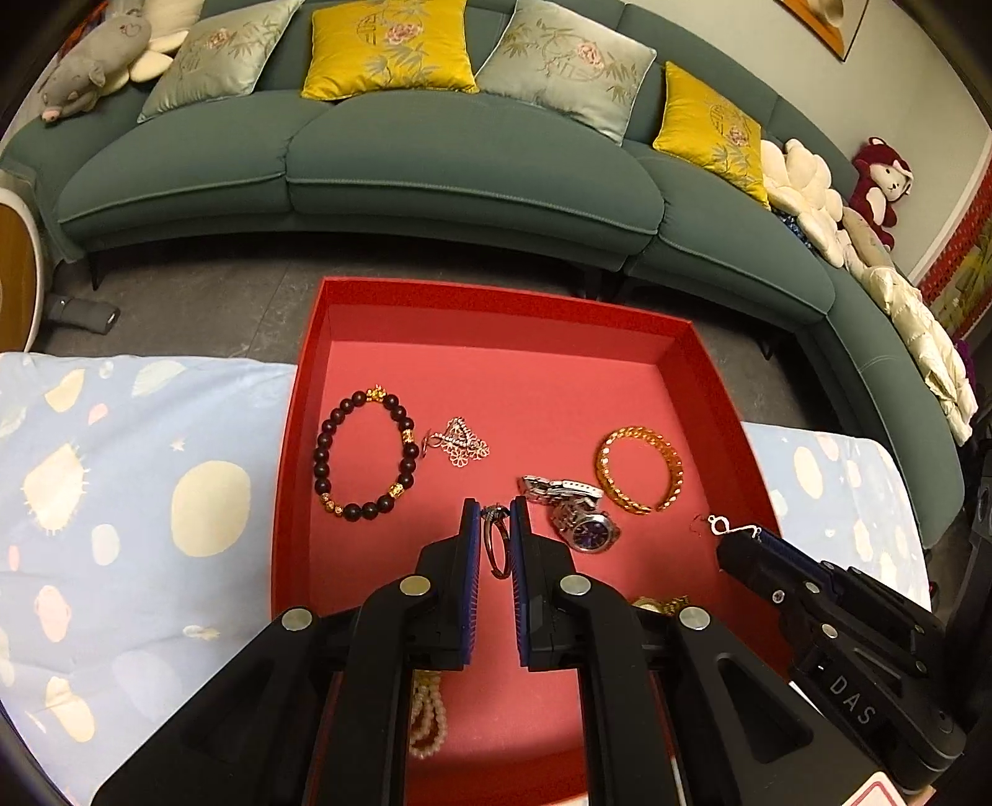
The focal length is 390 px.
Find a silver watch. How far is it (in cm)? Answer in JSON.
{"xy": [580, 515], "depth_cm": 18.0}
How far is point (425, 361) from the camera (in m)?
0.23
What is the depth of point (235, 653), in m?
0.12
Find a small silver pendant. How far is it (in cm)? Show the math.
Pixel: (462, 444)
Edge pixels: (444, 429), (464, 466)
Size in pixels = sqrt((464 - 444)^2 + (466 - 429)^2) = 42 px
True size ≈ 2.3 cm
Depth = focal length * true size / size in pixels = 390 * 2.3 / 42 = 21.4 cm
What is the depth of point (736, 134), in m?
0.74
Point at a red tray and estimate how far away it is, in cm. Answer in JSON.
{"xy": [496, 292], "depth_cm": 20.4}
